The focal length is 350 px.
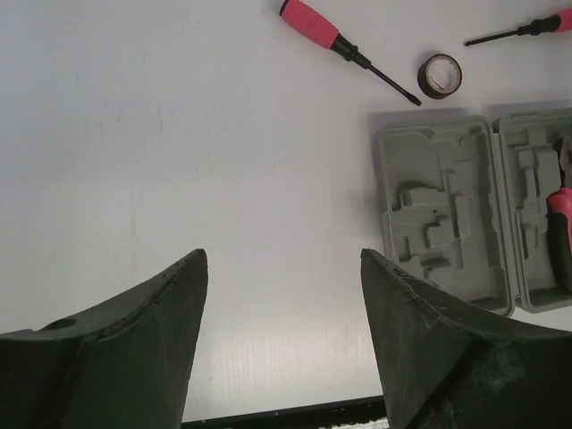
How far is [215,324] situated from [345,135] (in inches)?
8.37

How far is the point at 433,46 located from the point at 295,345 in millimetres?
329

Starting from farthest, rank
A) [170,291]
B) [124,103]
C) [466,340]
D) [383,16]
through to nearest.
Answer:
[383,16]
[124,103]
[170,291]
[466,340]

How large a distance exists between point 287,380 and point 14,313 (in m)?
0.236

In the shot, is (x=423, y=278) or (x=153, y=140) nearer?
(x=153, y=140)

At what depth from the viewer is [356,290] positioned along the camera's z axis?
333mm

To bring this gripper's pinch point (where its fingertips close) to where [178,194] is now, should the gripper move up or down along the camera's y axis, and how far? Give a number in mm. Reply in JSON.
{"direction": "up", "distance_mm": 37}

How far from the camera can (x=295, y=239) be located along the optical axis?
32.3 centimetres

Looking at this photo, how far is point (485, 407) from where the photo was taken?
0.203 feet

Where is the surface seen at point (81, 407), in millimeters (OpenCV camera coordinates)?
(-38, 35, 63)

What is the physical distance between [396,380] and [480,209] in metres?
0.301

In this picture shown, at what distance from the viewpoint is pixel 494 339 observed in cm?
5.4

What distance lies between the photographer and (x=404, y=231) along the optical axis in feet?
1.096

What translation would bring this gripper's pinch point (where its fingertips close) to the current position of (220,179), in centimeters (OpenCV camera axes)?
(-5.9, -5.1, 16.3)

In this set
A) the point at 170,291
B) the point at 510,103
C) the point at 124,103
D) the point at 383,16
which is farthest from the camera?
the point at 510,103

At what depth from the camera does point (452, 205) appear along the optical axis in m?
0.341

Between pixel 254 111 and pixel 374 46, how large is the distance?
0.139m

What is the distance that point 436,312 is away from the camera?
0.268 ft

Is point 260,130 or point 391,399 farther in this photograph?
point 260,130

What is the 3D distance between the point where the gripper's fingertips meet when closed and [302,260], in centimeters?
17.7

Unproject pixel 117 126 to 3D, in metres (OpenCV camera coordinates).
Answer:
(-0.147, -0.076, 0.297)

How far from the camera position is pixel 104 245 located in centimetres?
29.3

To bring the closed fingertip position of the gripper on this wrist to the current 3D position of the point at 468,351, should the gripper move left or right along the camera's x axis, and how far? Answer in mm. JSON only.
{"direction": "right", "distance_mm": 35}

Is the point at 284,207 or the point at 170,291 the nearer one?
the point at 170,291

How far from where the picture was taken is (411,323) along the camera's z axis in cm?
9.1

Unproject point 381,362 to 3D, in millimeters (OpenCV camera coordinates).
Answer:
(32, 51, 121)

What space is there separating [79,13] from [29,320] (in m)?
0.260
